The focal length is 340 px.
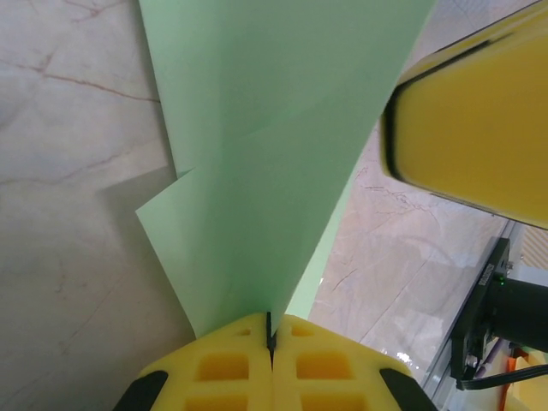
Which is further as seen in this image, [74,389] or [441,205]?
[441,205]

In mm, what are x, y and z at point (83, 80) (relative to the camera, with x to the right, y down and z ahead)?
(-32, -22, 57)

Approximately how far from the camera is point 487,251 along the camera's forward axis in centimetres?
36.2

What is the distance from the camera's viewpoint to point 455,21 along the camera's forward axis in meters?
0.193

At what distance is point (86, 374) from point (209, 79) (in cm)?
6.2

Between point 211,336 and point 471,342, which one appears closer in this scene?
point 211,336

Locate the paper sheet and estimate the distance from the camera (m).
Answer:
(257,163), 0.073 m

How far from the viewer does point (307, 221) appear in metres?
0.077

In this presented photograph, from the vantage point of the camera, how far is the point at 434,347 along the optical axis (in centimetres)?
24.8

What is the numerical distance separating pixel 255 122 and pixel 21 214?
45mm

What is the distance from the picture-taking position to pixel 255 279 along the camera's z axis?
0.082 meters

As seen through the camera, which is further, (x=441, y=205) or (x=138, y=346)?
(x=441, y=205)

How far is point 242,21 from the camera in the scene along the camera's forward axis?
0.214ft

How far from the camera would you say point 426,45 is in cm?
16.7

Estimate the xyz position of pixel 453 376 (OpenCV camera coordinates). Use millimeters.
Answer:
(167, 154, 301)

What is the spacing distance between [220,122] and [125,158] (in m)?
0.020

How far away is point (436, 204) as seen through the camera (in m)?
0.208
